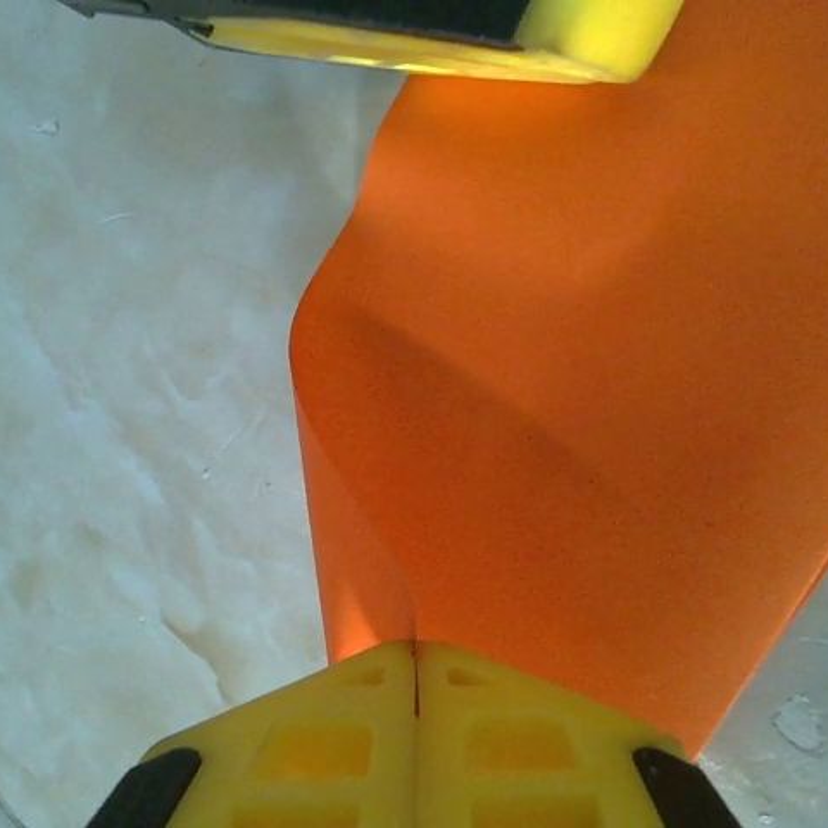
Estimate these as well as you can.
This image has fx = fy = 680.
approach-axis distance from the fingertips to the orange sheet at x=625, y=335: 3.5 cm
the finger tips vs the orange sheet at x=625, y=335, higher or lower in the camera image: Lower
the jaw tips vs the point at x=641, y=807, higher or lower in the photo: Higher
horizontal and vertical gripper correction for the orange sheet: Right: 3.4 cm, up: 3.8 cm
